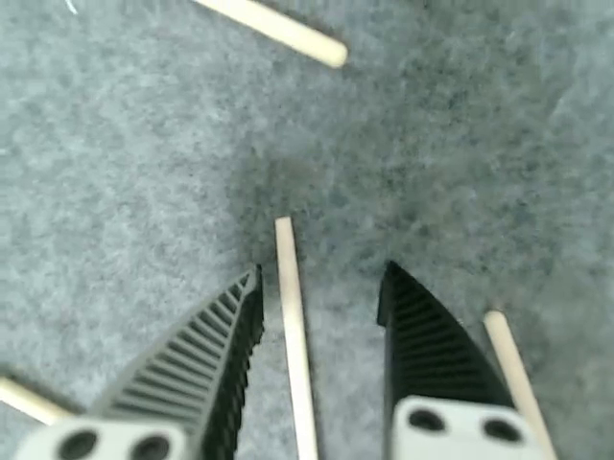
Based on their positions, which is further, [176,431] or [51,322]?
[51,322]

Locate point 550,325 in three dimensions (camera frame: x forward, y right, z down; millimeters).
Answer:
(125, 70, 27)

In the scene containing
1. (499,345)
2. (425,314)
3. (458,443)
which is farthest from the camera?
(499,345)

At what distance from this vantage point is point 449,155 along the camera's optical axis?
11.6cm

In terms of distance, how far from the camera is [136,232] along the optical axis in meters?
0.126

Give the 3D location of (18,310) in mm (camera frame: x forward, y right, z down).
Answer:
(134, -88, 24)

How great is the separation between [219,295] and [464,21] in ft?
0.302

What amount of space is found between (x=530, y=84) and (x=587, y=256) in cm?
4.9

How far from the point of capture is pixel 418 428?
73 millimetres

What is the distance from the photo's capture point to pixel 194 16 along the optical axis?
113mm

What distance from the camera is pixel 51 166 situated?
12.3 cm

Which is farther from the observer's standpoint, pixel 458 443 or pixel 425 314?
pixel 425 314

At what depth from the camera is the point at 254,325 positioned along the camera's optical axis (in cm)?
11.6

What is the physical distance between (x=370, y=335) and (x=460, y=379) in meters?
0.045

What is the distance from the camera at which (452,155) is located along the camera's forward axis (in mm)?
116

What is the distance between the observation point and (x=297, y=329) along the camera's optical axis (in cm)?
12.9

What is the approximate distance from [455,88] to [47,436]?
0.373 feet

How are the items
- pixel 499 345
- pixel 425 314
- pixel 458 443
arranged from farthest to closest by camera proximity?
pixel 499 345
pixel 425 314
pixel 458 443

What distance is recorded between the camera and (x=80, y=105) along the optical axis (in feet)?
0.392

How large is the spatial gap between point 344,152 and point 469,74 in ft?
0.120

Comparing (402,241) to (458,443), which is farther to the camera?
(402,241)

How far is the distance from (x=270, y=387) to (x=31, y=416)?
0.264 ft

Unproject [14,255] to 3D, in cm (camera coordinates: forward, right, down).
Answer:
(13.0, -8.7, 0.7)
